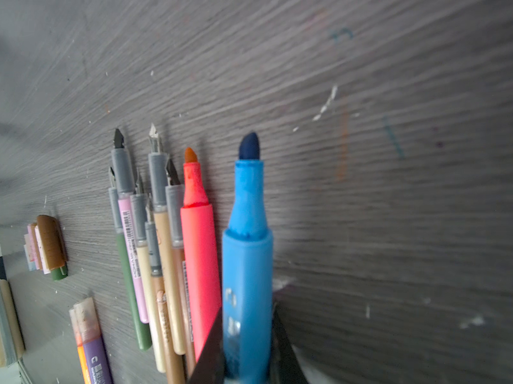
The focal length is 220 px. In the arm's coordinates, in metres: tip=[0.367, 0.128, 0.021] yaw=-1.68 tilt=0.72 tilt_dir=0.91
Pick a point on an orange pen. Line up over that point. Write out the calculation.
Orange pen: at (197, 211)
Spot straight below the gripper: (256, 307)
Offset right in the image: about -0.024 m
Offset up in the image: about 0.042 m
Image right, in the arm's axes = (cos(yaw), sin(yaw)) = (cos(-1.68), sin(-1.68)) = (-0.109, -0.994)
Image up, in the arm's axes = (-sin(yaw), cos(yaw)) = (0.994, -0.109)
Move = offset right * image right + offset up * image up = -0.024 * (-0.109, -0.994) + 0.042 * (0.994, -0.109) = (0.044, 0.019) m
Target = tip + move = (0.367, 0.128) + (0.044, 0.019) = (0.411, 0.147) m
Distance to move = sqrt(0.044^2 + 0.019^2) = 0.048 m
Already lined up (within 0.02 m)? 0.048 >= 0.02, so no
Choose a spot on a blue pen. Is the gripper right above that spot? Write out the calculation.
Blue pen: at (248, 235)
Spot straight below the gripper: (256, 307)
Offset right in the image: about 0.018 m (as if seen from straight overhead; perspective puts the point's pixel left of the landing spot)
Offset up in the image: about 0.043 m
Image right, in the arm's axes = (cos(yaw), sin(yaw)) = (cos(-1.68), sin(-1.68)) = (-0.109, -0.994)
Image up, in the arm's axes = (-sin(yaw), cos(yaw)) = (0.994, -0.109)
Move = offset right * image right + offset up * image up = 0.018 * (-0.109, -0.994) + 0.043 * (0.994, -0.109) = (0.041, -0.023) m
Target = tip + move = (0.367, 0.128) + (0.041, -0.023) = (0.408, 0.105) m
Distance to move = sqrt(0.041^2 + (-0.023)^2) = 0.047 m
Lined up (within 0.02 m)? 0.047 >= 0.02, so no
